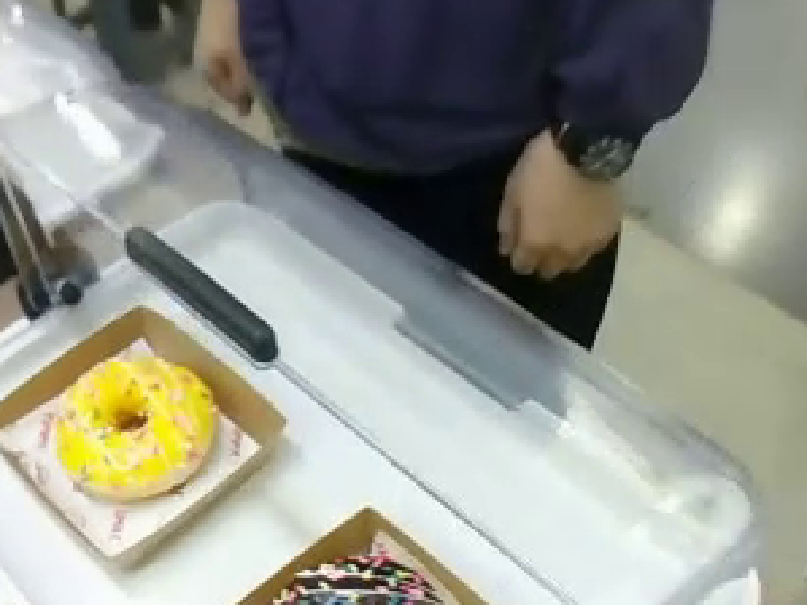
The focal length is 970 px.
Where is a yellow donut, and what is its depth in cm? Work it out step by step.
Position in the image: (136, 428)
Edges: (58, 428), (214, 428)
Apparent size = 214 - 58 = 156 px
Actual size ≈ 9.1 cm
Distance = focal length · actual size / apparent size = 970 · 9.1 / 156 = 56.6 cm
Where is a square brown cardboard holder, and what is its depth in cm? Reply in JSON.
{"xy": [244, 403], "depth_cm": 56.4}
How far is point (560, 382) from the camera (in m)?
0.39
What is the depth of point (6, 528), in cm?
54.3
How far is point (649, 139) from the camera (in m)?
2.14
